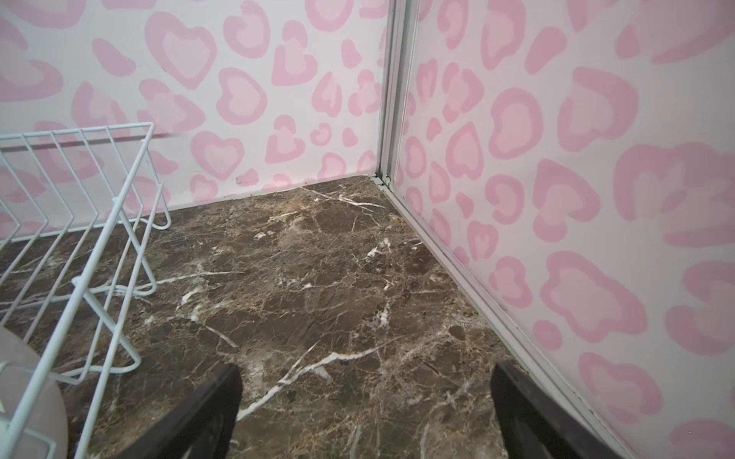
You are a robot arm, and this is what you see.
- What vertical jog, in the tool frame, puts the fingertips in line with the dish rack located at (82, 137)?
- Up 4.2 cm
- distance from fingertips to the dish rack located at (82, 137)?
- Roughly 44.9 cm
